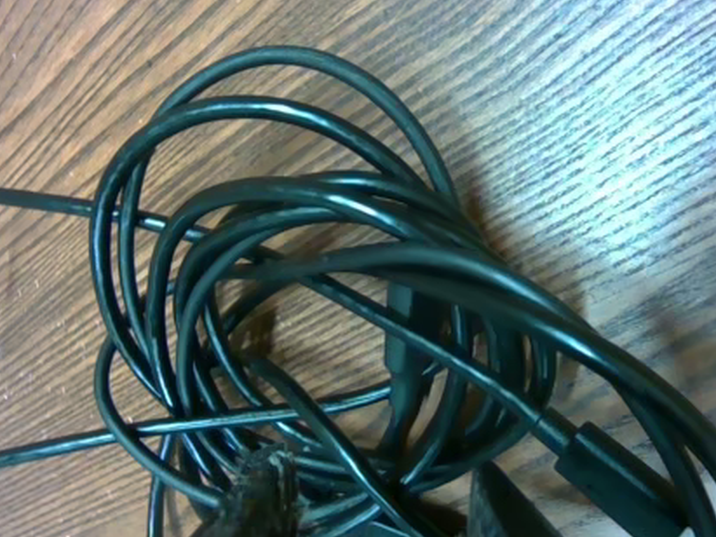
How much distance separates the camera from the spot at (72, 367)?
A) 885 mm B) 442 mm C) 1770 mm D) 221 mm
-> D
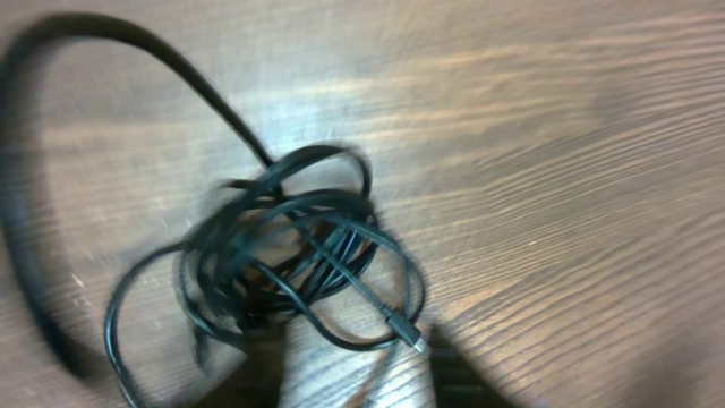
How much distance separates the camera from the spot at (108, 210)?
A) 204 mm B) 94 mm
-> A
